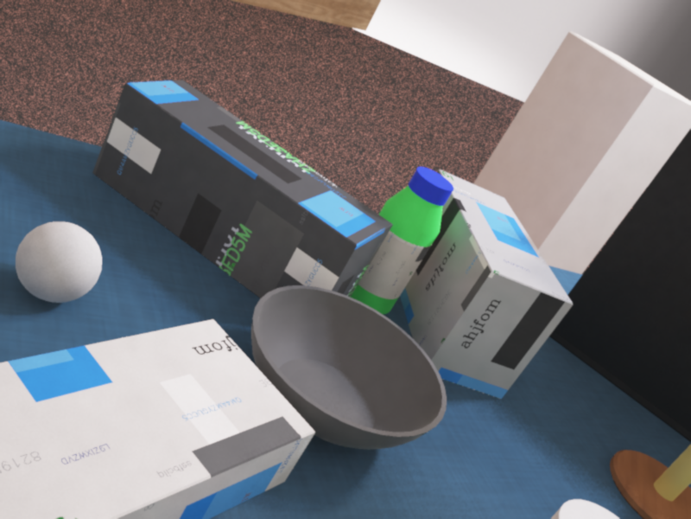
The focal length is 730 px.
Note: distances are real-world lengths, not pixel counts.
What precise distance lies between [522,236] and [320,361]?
20.1 cm

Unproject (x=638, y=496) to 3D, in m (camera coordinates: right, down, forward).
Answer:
(0.198, 0.160, 0.496)

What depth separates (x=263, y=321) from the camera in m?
0.423

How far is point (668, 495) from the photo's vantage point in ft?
1.671

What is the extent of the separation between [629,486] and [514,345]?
4.83 inches

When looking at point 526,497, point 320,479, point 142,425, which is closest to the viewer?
point 142,425

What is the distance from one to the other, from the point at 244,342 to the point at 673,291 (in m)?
0.361

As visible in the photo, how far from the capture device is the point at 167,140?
19.37 inches

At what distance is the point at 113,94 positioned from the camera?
227.1cm

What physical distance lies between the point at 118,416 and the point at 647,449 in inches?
17.32

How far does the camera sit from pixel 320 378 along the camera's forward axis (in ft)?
1.459

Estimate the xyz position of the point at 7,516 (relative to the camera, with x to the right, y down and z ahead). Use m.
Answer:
(-0.111, 0.084, 0.241)

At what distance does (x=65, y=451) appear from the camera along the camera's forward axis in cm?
27.3

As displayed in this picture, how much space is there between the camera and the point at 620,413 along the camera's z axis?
1.993ft

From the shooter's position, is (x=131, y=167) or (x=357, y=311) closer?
(x=357, y=311)

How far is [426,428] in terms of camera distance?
390mm

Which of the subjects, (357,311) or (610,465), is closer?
(357,311)
